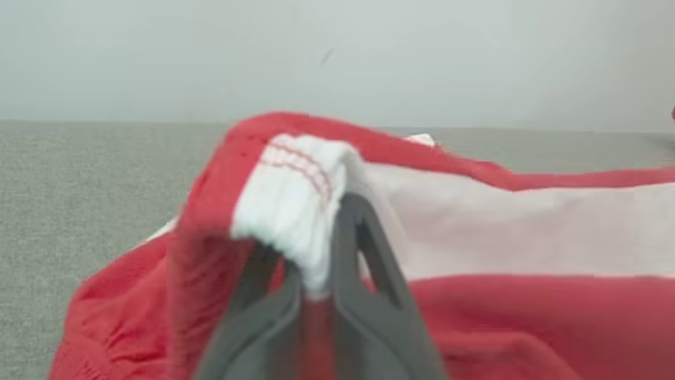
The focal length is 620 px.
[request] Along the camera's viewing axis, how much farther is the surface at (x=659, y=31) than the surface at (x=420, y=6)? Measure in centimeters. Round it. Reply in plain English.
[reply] Compared with the surface at (x=420, y=6), the surface at (x=659, y=31) is farther from the lens by 12 centimetres.
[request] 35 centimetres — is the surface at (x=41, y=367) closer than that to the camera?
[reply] yes
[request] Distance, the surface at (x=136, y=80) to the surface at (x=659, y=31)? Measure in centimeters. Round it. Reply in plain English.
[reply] The Euclidean distance from the surface at (x=136, y=80) to the surface at (x=659, y=31) measures 60 centimetres.
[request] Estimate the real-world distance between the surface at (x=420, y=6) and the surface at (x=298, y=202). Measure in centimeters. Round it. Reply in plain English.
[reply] The distance from the surface at (x=420, y=6) to the surface at (x=298, y=202) is 57 centimetres.
